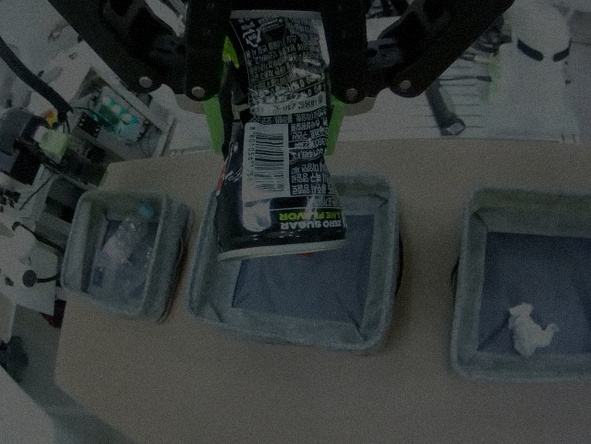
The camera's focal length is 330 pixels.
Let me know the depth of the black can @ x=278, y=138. 12.1 cm
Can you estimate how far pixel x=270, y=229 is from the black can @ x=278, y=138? 3.4 cm
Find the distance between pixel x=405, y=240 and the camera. 45.4 cm
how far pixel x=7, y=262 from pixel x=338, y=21 133.7 cm
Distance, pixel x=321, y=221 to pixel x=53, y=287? 169.6 cm
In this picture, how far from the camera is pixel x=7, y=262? 89.5 cm
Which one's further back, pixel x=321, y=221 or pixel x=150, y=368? pixel x=150, y=368
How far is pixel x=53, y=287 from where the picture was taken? 131.2 cm
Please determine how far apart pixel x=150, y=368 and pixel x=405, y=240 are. 48.6 cm
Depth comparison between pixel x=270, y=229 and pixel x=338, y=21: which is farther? pixel x=270, y=229
